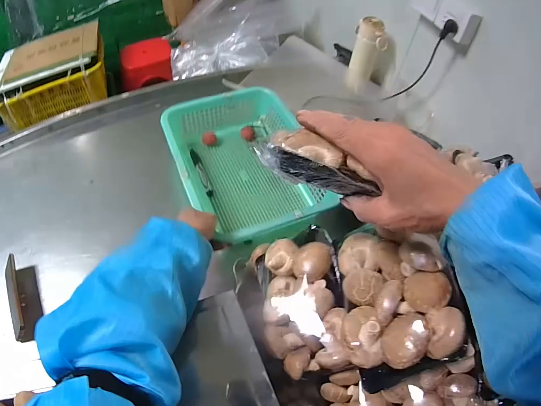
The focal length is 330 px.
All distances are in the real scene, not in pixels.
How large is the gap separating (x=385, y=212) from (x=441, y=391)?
0.22 metres

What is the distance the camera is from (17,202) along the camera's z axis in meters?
0.57

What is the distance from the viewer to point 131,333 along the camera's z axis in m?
0.22

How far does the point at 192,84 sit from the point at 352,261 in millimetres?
665

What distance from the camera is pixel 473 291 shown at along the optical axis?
8.56 inches

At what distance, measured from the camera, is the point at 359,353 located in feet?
0.95

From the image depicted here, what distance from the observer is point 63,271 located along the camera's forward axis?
21.60 inches

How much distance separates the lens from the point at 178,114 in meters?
0.67

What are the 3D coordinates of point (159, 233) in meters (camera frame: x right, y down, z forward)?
(-0.133, 0.036, 0.377)

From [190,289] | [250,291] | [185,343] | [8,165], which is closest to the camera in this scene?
[190,289]

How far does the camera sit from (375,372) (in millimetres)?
300

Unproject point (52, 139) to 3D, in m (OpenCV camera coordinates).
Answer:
(-0.527, -0.173, 0.665)

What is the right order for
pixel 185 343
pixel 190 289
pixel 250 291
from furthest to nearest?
pixel 250 291 → pixel 185 343 → pixel 190 289

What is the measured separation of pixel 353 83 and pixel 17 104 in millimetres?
1413

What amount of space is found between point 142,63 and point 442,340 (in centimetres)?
168.4

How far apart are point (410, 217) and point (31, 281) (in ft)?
2.13

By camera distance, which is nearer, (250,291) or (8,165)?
(250,291)

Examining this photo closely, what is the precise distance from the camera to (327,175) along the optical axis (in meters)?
0.26

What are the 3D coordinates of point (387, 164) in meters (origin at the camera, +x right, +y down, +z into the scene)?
(0.085, -0.029, 0.225)

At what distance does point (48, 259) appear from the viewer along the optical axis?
54.9cm

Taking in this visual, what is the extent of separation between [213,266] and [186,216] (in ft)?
0.55

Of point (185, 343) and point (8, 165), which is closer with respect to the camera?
point (185, 343)
